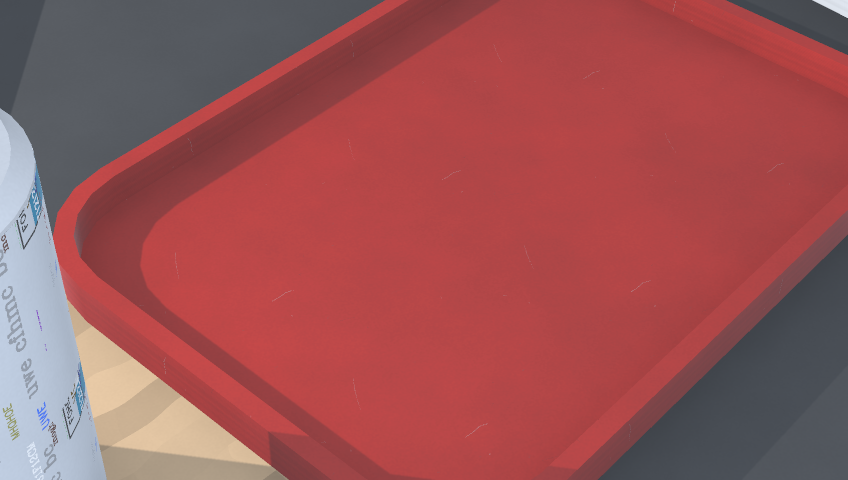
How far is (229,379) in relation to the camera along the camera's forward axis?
38.3cm

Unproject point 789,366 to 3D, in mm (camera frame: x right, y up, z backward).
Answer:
(106, -37, -412)

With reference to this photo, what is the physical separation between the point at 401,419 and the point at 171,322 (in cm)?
7.7

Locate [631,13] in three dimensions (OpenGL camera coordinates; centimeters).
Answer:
(7.8, 8.6, -53.6)

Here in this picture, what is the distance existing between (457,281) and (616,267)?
0.049 m

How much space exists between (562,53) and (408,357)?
0.160 metres

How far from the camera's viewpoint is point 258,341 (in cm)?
40.9

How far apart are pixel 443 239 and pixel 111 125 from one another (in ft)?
0.425

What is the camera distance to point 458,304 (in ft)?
1.383

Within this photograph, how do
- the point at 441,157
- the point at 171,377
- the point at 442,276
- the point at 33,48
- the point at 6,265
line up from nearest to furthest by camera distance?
1. the point at 6,265
2. the point at 171,377
3. the point at 442,276
4. the point at 441,157
5. the point at 33,48

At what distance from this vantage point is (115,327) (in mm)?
406

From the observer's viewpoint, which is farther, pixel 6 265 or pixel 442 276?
pixel 442 276

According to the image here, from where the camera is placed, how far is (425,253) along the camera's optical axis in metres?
0.438

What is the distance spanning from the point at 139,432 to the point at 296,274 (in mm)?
71

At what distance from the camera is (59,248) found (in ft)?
1.379

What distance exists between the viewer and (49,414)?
1.017ft

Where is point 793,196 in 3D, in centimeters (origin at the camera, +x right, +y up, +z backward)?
(12.0, 1.4, -46.0)

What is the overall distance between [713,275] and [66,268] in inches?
7.61

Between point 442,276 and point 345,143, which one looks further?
point 345,143

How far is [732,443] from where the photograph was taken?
390 mm

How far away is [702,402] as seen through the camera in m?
0.401

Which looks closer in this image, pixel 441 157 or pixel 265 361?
pixel 265 361

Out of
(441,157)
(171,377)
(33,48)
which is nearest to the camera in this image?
(171,377)
